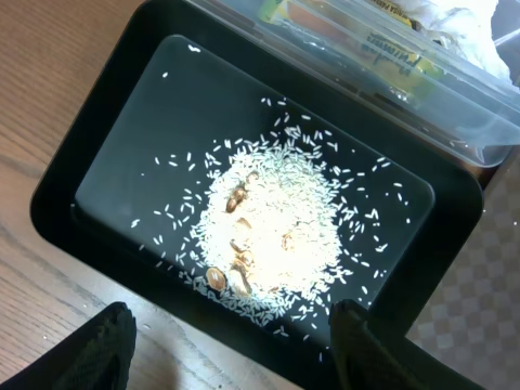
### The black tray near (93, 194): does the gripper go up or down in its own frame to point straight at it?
down

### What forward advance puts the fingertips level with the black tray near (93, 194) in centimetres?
approximately 17.7 cm

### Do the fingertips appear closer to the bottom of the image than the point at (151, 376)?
no

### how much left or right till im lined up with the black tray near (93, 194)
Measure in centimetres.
10.5 cm left

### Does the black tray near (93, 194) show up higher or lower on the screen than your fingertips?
higher

